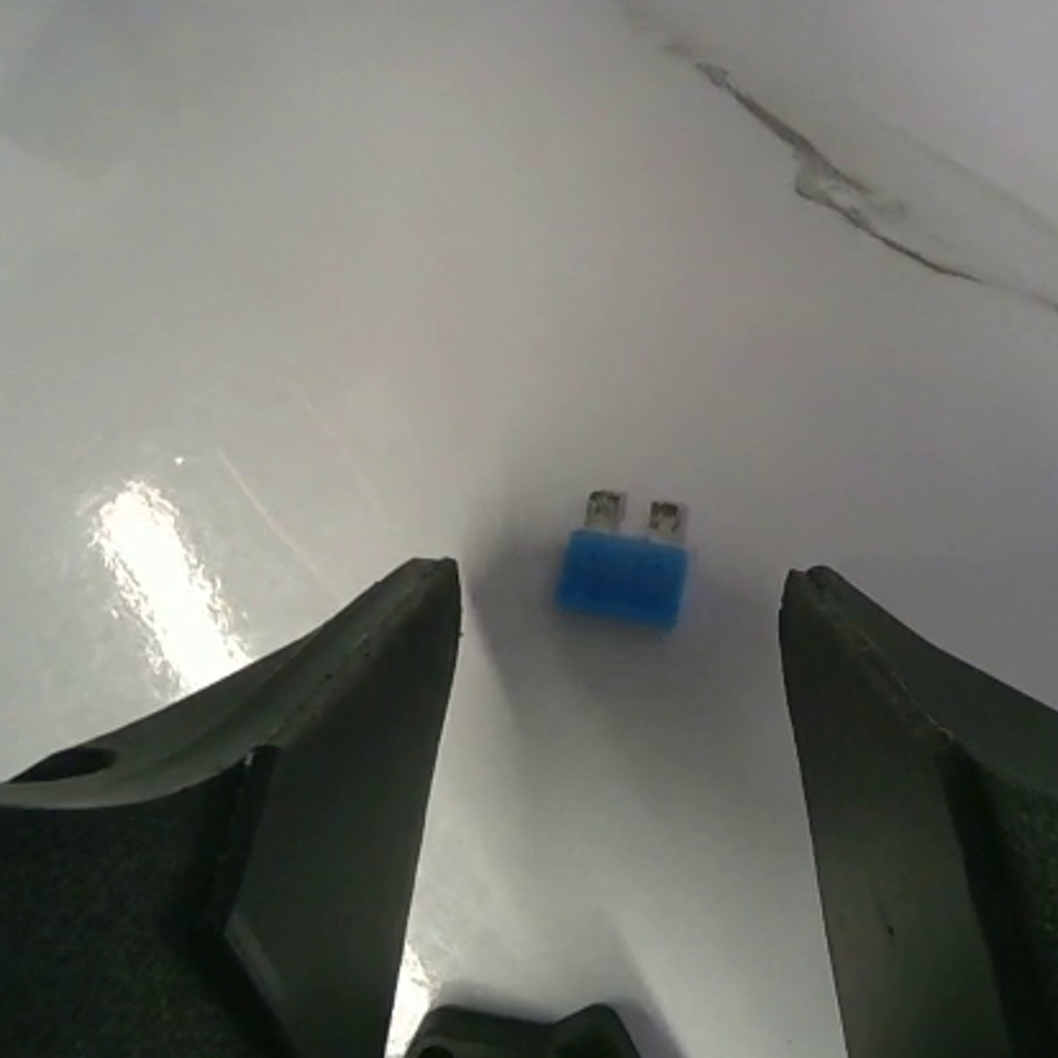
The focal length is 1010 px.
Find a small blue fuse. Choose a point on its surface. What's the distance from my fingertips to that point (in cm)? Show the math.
Where the fingertips would meet: at (599, 584), depth: about 14.9 cm
Small blue fuse: at (621, 577), depth: about 15.9 cm
Forward = object depth - fingertip depth = 15.9 - 14.9 = 1.0 cm
Right of the fingertips: about 0.3 cm
Down from the fingertips: about 0.0 cm
Distance = sqrt(forward^2 + right^2 + down^2) = sqrt(1.0^2 + 0.3^2 + 0.0^2) = 1.0 cm
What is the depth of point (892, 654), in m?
0.105
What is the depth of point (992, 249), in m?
0.157
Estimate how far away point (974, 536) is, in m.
0.157
